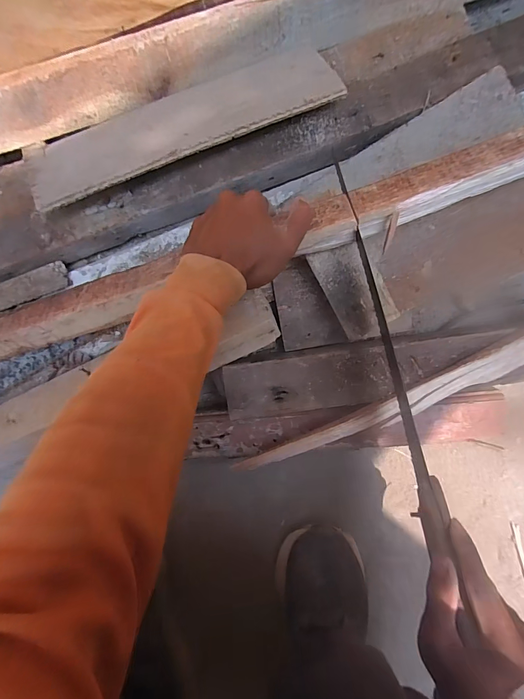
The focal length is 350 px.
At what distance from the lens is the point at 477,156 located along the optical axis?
30.0 centimetres

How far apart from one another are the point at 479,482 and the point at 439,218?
342 mm

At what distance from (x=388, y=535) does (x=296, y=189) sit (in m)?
0.46

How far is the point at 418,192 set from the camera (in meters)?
0.30

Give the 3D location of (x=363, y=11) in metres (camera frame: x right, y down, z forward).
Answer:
(0.111, -0.371, 0.384)

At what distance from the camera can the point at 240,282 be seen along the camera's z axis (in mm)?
287

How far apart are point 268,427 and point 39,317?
286mm

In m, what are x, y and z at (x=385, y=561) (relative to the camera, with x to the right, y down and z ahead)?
(0.164, 0.279, 0.461)

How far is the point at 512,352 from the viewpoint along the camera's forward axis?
373mm

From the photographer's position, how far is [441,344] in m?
0.40

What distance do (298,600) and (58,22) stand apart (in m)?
0.68

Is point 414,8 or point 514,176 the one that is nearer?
point 514,176

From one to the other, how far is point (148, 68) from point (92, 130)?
0.291 ft

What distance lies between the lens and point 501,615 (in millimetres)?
254

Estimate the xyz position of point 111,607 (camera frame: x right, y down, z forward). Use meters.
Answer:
(-0.079, 0.135, 0.182)

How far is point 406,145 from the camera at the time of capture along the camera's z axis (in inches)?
15.04

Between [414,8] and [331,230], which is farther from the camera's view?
[414,8]

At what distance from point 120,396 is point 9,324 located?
0.27 metres

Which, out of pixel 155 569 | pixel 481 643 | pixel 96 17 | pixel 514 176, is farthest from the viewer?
pixel 96 17

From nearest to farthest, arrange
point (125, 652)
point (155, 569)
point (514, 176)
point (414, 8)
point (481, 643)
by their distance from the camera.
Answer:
point (125, 652)
point (155, 569)
point (481, 643)
point (514, 176)
point (414, 8)

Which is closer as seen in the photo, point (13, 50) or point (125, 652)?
point (125, 652)

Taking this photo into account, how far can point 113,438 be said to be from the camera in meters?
0.20

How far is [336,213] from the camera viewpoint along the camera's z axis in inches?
12.64
